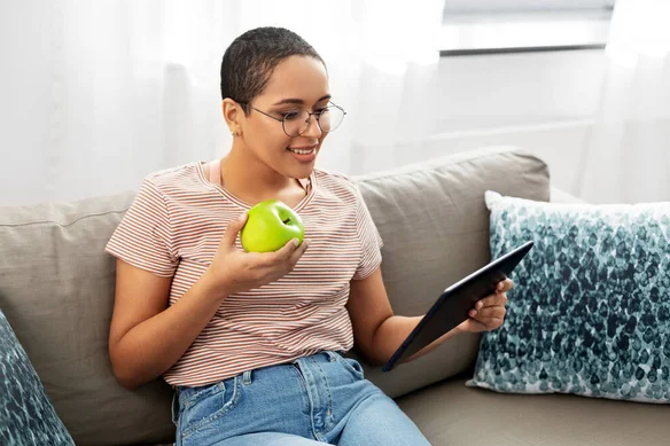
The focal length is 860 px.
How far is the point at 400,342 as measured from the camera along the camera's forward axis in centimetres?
161

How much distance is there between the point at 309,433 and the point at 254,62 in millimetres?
620

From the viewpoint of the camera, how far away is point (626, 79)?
2.61 metres

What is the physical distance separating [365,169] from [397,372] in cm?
66

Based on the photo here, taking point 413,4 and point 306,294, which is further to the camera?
point 413,4

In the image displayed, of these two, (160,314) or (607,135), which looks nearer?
(160,314)

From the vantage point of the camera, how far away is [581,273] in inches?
67.6

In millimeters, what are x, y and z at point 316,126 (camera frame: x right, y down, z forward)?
(-31, -157, 1406)

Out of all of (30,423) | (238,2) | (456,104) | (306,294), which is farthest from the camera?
(456,104)

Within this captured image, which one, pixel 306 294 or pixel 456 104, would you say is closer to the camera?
pixel 306 294

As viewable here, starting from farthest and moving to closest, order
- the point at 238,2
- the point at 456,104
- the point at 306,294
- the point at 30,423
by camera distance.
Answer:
1. the point at 456,104
2. the point at 238,2
3. the point at 306,294
4. the point at 30,423

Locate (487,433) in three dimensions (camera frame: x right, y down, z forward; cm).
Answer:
(29, 40, 164)

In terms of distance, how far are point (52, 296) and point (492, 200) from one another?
0.92m

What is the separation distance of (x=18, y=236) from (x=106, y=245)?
0.15 metres

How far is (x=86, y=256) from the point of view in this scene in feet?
4.93

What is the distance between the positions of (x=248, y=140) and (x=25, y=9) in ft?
2.10

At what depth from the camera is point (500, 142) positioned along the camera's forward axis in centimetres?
260

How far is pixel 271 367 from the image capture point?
1.45m

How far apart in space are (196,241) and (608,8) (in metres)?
1.79

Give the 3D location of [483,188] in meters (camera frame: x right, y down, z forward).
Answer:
(0.33, -0.08, 1.89)

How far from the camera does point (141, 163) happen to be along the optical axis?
196 cm

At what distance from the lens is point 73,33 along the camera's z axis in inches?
70.7

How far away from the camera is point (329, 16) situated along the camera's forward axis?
2.07 meters
